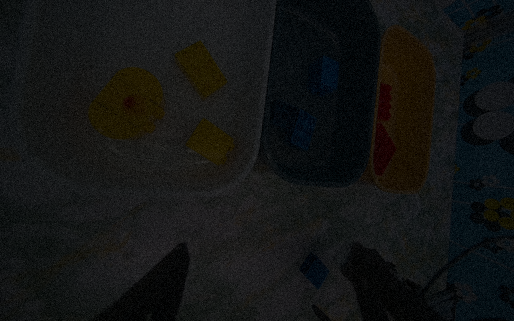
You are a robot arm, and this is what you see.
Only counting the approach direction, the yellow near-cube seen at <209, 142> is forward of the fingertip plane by 11cm.
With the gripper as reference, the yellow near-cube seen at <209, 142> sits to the left.
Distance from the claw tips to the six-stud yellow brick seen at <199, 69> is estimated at 18cm.
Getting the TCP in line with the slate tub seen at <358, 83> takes 14cm right and 5cm up.
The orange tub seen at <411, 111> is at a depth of 35cm.
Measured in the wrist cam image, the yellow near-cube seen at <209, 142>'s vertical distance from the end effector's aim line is 1cm up.
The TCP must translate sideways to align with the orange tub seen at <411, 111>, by 29cm right.
